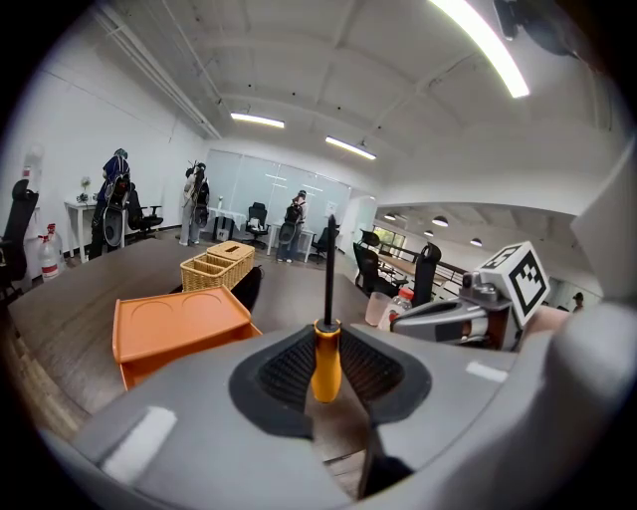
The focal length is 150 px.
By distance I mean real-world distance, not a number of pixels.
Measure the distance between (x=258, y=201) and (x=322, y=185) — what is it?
1.798 metres

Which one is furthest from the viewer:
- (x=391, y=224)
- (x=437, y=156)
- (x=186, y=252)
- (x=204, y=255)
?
(x=391, y=224)

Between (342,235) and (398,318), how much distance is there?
4.432 m

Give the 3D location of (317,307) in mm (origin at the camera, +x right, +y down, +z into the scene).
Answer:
(-18, 186, 496)

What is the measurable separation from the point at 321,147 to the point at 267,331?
4.505m

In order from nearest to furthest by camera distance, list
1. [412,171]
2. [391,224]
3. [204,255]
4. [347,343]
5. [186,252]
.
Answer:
[347,343], [204,255], [186,252], [412,171], [391,224]

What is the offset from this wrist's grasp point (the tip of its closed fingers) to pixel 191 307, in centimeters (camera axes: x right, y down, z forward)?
(-26.6, 5.3, 12.0)

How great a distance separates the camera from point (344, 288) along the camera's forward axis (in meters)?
0.719

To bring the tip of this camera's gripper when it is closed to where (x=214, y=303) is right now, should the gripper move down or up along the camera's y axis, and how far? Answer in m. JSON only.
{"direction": "down", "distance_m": 0.053}

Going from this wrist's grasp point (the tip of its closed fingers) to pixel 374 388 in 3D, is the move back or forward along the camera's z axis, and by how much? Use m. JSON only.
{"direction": "back", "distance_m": 0.044}

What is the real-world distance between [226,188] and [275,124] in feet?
6.732

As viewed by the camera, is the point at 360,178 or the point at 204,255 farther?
the point at 360,178

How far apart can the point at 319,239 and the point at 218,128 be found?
4217 mm

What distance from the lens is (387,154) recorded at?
11.604ft

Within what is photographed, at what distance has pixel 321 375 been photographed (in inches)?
4.36

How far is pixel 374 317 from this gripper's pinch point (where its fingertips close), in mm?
417

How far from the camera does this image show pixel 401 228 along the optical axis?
4.791 meters

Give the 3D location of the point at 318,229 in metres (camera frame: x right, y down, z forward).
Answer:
(-0.123, -0.664, 4.152)

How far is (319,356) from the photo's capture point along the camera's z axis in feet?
0.358

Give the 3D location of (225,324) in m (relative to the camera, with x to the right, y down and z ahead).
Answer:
(-0.176, 0.129, 0.229)

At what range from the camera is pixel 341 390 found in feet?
0.726

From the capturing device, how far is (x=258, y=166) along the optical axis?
3445mm

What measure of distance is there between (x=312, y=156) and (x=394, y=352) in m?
4.473

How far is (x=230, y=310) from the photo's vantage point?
0.879ft

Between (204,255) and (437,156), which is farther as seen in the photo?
(437,156)

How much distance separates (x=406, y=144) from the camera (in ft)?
9.534

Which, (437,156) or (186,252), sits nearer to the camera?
(186,252)
